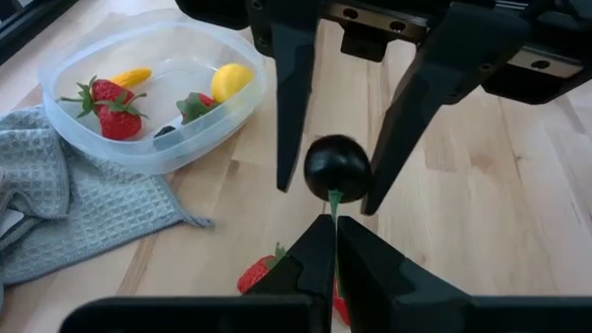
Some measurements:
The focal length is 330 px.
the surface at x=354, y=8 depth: 5.1 inches
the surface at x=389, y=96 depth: 14.7 inches
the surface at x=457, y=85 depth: 4.7 inches
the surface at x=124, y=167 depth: 10.6 inches
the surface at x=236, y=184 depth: 11.5 inches
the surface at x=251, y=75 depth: 12.7 inches
